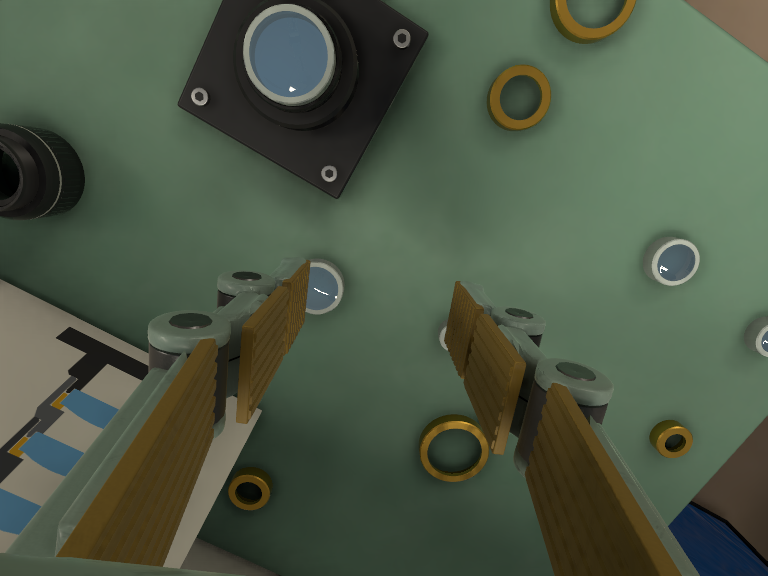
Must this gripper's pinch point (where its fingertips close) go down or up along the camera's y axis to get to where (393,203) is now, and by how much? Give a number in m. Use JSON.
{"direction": "up", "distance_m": 0.068}

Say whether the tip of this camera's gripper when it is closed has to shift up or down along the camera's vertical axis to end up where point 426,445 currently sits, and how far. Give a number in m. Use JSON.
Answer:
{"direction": "down", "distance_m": 0.102}

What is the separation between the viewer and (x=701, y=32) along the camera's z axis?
26.9cm

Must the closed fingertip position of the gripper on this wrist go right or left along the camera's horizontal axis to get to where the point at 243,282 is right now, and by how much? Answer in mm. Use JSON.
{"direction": "left", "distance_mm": 49}

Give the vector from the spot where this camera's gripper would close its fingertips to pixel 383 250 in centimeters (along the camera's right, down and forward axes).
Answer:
(0.2, -3.8, 10.2)

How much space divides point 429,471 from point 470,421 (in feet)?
0.161

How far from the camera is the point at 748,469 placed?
1374 millimetres

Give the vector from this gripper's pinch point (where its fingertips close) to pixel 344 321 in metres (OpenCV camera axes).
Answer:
(-0.025, 0.010, 0.115)

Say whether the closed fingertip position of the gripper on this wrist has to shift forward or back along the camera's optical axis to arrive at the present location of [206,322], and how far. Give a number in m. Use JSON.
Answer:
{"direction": "back", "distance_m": 0.077}

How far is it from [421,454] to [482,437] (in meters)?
0.046

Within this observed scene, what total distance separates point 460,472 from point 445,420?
0.049 m

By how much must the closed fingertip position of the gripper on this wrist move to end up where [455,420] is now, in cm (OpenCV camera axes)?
(5.4, 8.3, 12.6)

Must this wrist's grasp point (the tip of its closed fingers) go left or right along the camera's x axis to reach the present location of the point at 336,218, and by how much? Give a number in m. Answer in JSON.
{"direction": "left", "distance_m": 0.029}

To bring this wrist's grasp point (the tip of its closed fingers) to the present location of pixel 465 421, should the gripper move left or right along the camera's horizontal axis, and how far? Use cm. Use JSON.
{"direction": "right", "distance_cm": 6.1}

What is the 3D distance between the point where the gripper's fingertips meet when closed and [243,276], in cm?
6.2

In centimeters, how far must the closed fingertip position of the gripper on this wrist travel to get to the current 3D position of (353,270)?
11.0

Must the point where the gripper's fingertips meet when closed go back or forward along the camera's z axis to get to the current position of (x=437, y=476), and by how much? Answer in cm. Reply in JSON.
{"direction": "forward", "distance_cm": 13.7}

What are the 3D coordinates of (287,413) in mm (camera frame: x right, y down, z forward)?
(-72, 93, 333)

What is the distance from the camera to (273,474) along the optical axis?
0.347 metres

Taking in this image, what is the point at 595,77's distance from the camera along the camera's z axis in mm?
275
